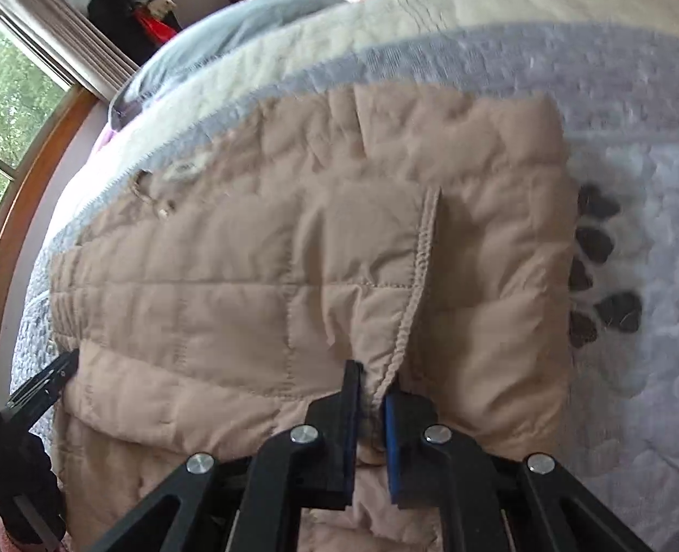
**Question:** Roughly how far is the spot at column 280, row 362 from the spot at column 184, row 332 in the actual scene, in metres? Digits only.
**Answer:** 0.068

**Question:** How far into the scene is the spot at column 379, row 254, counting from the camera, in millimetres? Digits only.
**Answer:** 138

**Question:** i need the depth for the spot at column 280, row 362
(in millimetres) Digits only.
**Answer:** 149

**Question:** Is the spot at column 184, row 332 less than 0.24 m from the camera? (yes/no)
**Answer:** yes

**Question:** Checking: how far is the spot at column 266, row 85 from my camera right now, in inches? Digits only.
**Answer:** 11.6

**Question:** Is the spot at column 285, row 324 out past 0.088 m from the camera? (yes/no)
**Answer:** yes

